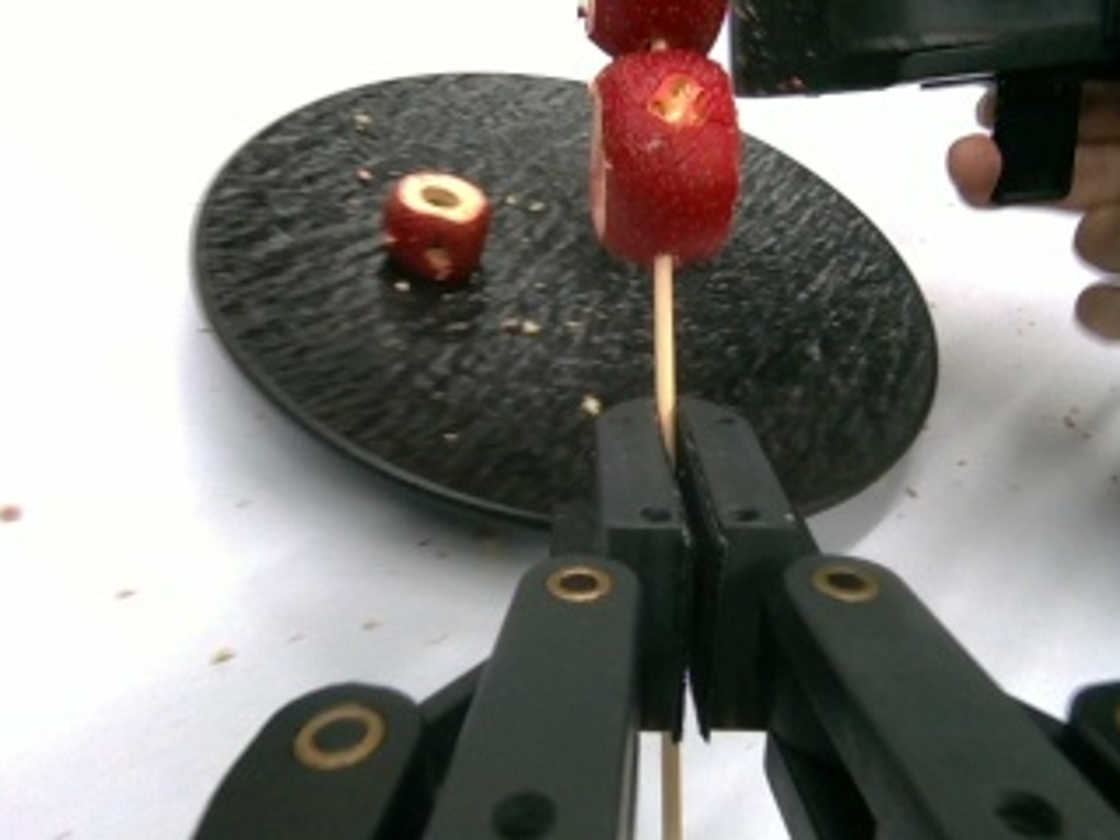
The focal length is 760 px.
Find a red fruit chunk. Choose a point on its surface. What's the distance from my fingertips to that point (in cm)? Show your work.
Where the fingertips would meet: pixel (649, 470), depth: about 11.4 cm
Red fruit chunk: pixel (663, 148), depth: about 8.5 cm
Ahead = object depth - fingertip depth = 8.5 - 11.4 = -2.9 cm
Right of the fingertips: about -0.1 cm
Down from the fingertips: about -3.8 cm
Distance = sqrt(ahead^2 + right^2 + down^2) = sqrt((-2.9)^2 + (-0.1)^2 + (-3.8)^2) = 4.8 cm
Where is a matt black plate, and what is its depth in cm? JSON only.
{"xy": [442, 376], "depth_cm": 18.5}
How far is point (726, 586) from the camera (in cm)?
7.5
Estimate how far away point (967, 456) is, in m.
0.220
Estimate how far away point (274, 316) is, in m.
0.179
